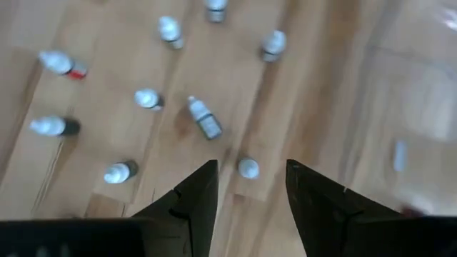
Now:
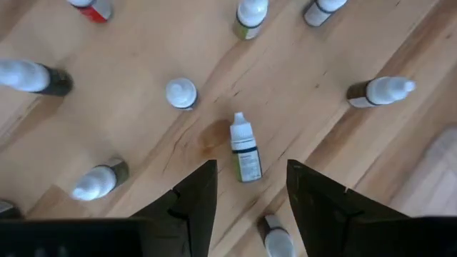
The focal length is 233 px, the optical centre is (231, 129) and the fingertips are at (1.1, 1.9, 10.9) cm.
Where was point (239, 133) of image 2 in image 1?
[195, 109]
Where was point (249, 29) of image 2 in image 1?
[174, 42]
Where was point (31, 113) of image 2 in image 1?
[60, 154]
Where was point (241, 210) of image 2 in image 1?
[222, 161]
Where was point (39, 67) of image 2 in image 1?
[57, 118]
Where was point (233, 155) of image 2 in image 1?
[198, 126]
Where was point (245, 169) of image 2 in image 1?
[208, 129]
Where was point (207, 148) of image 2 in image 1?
[181, 130]
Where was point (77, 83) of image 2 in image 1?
[82, 122]
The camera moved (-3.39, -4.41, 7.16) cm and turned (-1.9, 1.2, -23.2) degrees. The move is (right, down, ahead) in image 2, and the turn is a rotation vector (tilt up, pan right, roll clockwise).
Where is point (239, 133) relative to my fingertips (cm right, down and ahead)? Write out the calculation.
Match in image 1: (195, 109)
Lens distortion: small
Without the rotation = (195, 109) rotated by (1.9, -1.2, 23.2) degrees = (202, 88)
Disparity in y = 88 - 133 = -45 px
Pixels from centre = 88 - 129 = -41 px
Depth = (focal length * move down - pixels from centre * move ahead) / disparity = (233 * (-4.41) - (-41) * 7.16) / (-45) = (-1027.53 - (-293.56)) / (-45) = -733.97 / (-45) = 16.3 cm
Right of the camera = (x - centre x) * depth / focal length = (239 - 231) * 16.3 / 233 = 0.6 cm
Down from the camera = (y - centre y) * depth / focal length = (133 - 129) * 16.3 / 233 = 0.3 cm
Offset = (right, down, depth) - fingertips = (0.6, 0.3, 16.3) - (1.1, 1.9, 10.9) = (-0.5, -1.6, 5.4) cm
Would the fingertips close on that exact spot? no
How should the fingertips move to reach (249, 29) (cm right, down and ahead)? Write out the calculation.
Match in image 1: (174, 42)
Lens distortion: small
Without the rotation = (174, 42) rotated by (1.9, -1.2, 23.2) degrees = (209, 16)
Disparity in x = 209 - 249 = -40 px
Pixels from centre = 209 - 231 = -22 px
Depth = (focal length * move right - pixels from centre * move ahead) / disparity = (233 * (-3.39) - (-22) * 7.16) / (-40) = (-789.87 - (-157.52)) / (-40) = -632.35 / (-40) = 15.8 cm
Right of the camera = (x - centre x) * depth / focal length = (249 - 231) * 15.8 / 233 = 1.2 cm
Down from the camera = (y - centre y) * depth / focal length = (29 - 129) * 15.8 / 233 = -6.8 cm
Offset = (right, down, depth) - fingertips = (1.2, -6.8, 15.8) - (1.1, 1.9, 10.9) = (0.1, -8.7, 4.9) cm
Would the fingertips close on that exact spot? no
